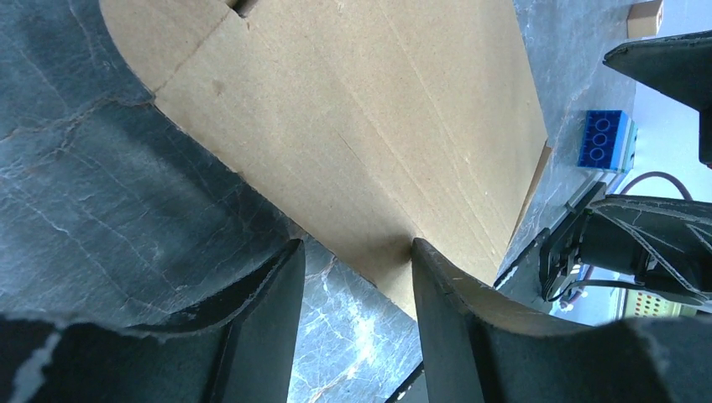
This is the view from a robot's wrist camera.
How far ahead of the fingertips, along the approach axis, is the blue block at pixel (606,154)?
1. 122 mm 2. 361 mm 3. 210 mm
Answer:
3
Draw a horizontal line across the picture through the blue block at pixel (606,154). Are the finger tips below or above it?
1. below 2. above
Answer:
1
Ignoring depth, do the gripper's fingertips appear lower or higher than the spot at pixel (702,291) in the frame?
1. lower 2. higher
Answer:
2
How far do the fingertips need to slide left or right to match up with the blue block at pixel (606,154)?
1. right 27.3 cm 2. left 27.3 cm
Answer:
1
